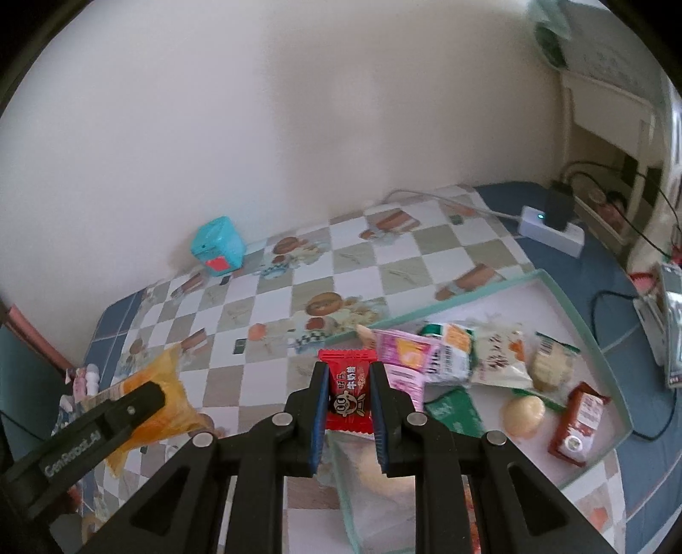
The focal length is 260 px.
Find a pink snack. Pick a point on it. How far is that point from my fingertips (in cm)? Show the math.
Where the fingertips would meet: at (347, 372), depth ≈ 12.9 cm
Pink snack: at (410, 350), depth ≈ 21.2 cm
Forward = object depth − fingertip depth = 21.2 − 12.9 = 8.3 cm
Right of the fingertips ≈ 5.3 cm
Down from the fingertips ≈ 0.6 cm
Distance = √(forward² + right² + down²) = √(8.3² + 5.3² + 0.6²) = 9.9 cm
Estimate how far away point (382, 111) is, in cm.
34.4
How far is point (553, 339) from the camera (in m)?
0.21
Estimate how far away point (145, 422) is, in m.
0.11
